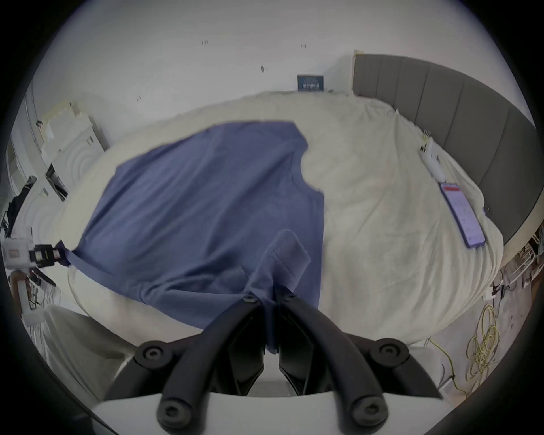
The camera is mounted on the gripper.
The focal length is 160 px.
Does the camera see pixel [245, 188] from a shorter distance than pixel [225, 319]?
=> no
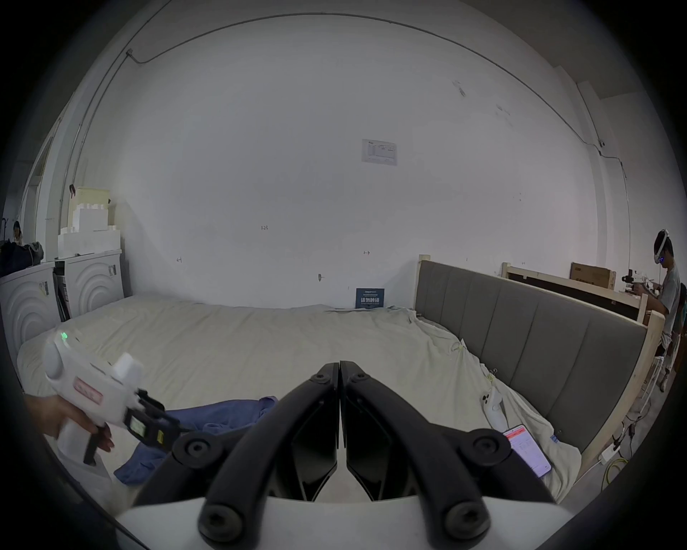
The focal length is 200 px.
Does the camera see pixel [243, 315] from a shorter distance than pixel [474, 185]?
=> yes
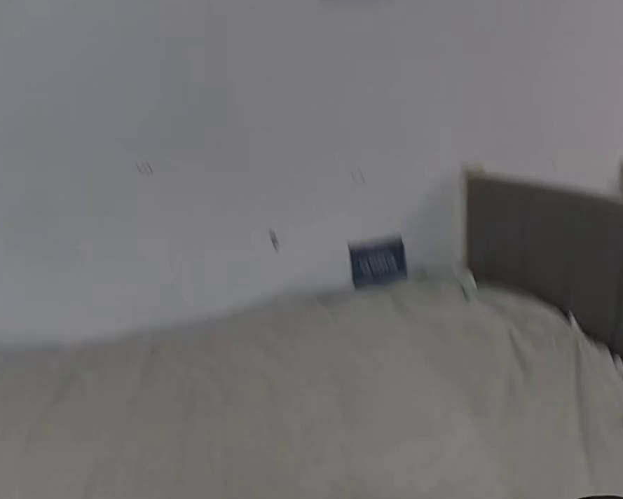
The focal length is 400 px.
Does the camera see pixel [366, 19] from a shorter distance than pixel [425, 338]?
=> no
